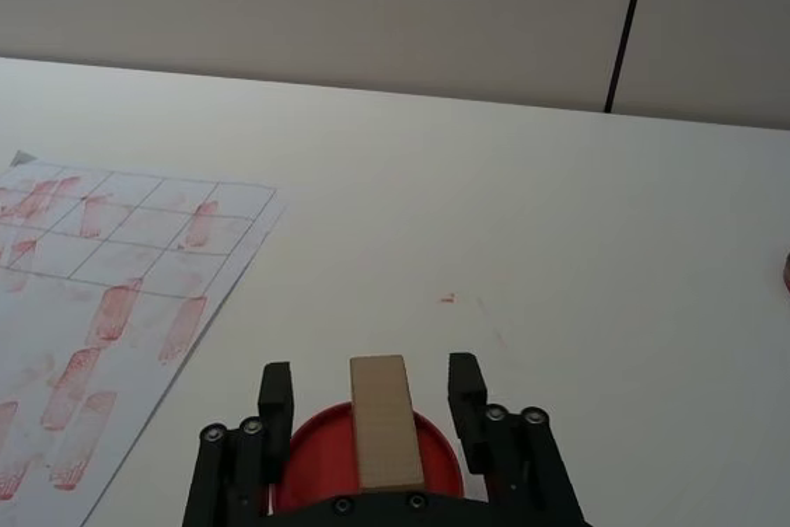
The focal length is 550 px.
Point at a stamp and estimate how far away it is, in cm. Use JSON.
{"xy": [385, 428], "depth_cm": 14.8}
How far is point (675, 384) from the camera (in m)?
0.219
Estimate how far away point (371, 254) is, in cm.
28.7
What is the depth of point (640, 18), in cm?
34.3
